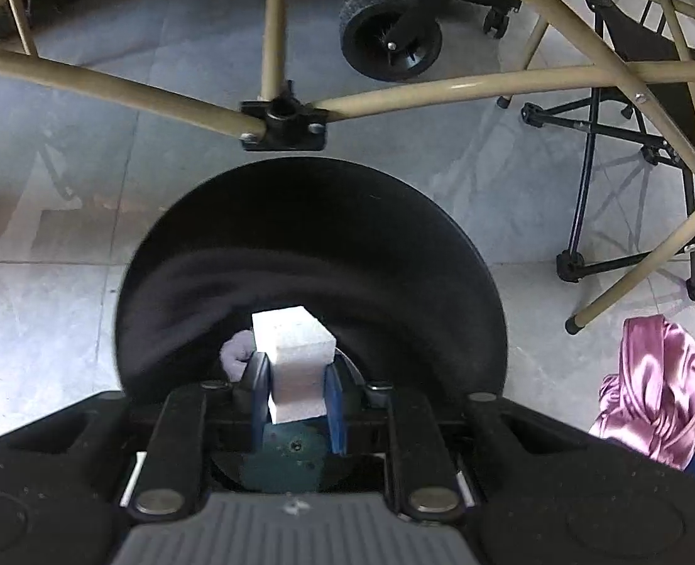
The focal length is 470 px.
### nearer the camera? pixel x=212, y=109 or pixel x=601, y=187
pixel x=212, y=109

### Camera distance of pixel x=205, y=24?
74.8 cm

### Given pixel x=93, y=454 and pixel x=41, y=142, return the one closer to the camera.
pixel x=93, y=454

